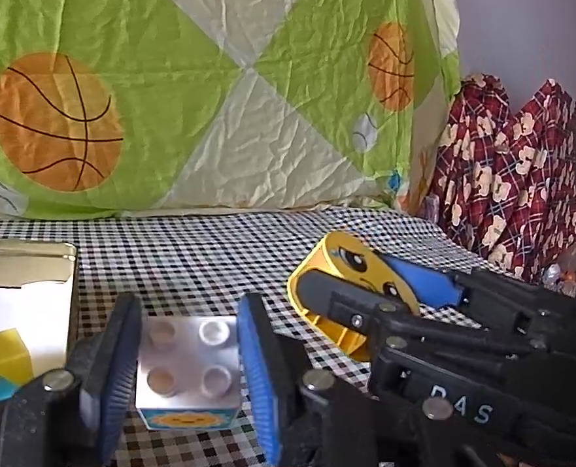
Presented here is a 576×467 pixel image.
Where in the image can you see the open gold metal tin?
(67, 260)

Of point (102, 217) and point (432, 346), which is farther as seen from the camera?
point (102, 217)

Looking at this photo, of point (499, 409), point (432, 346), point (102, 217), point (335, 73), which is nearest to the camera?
point (499, 409)

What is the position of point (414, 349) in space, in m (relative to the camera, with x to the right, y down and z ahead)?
(0.040, 0.035, 0.114)

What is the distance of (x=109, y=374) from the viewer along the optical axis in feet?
0.256

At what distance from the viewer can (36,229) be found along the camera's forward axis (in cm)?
39.8

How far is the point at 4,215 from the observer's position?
391 millimetres

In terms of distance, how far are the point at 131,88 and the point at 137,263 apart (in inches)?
7.92

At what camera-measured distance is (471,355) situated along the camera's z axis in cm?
11.2

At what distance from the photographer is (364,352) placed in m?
0.186

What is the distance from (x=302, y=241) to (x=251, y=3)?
1.056 feet

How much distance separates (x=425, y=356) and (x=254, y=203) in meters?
0.487

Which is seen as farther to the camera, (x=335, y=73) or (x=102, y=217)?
(x=335, y=73)

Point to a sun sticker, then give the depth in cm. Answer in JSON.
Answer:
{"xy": [190, 419], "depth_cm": 10.9}

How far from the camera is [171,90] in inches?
17.32

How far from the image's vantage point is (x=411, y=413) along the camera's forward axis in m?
0.079

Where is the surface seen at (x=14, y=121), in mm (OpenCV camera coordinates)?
(-284, -118, 337)

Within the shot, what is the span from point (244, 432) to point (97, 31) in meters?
0.410

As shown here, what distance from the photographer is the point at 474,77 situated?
865 mm
